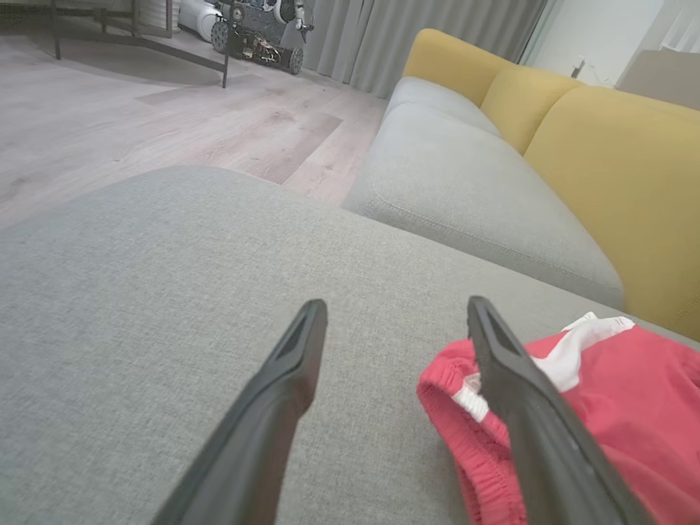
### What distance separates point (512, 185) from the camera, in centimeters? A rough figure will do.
80cm

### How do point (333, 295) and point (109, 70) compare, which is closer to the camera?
Point (333, 295)

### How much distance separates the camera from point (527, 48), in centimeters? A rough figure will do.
294cm

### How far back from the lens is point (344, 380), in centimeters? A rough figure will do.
23cm

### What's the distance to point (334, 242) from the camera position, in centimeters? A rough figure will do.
36cm

